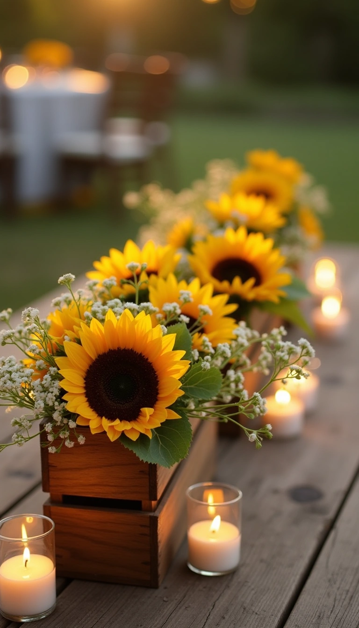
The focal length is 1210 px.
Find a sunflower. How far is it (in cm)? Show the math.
Position in the image: (122, 376)
Endpoints: (96, 432), (147, 315)
Size in pixels = √((147 - 96)² + (432 - 315)²) = 128 px
True size ≈ 11.2 cm
Depth = focal length × true size / size in pixels = 1210 × 11.2 / 128 = 105.9 cm
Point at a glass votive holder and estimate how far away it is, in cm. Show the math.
Position in the image: (213, 528)
Endpoints: (213, 481), (213, 574)
Size in pixels = 574 - 481 = 93 px
True size ≈ 8.8 cm
Depth = focal length × true size / size in pixels = 1210 × 8.8 / 93 = 114.5 cm
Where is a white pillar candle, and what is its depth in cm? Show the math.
Position in the image: (213, 546)
Endpoints: (190, 527), (238, 564)
Size in pixels = √((238 - 190)² + (564 - 527)²) = 61 px
True size ≈ 5.7 cm
Depth = focal length × true size / size in pixels = 1210 × 5.7 / 61 = 113.1 cm
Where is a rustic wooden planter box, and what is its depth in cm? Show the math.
Position in the image: (120, 508)
Endpoints: (55, 543), (215, 453)
Size in pixels = √((215 - 55)² + (543 - 453)²) = 184 px
True size ≈ 16.9 cm
Depth = focal length × true size / size in pixels = 1210 × 16.9 / 184 = 111.1 cm
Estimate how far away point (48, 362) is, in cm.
108.8
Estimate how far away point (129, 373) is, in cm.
106.8
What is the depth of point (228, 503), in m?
1.138
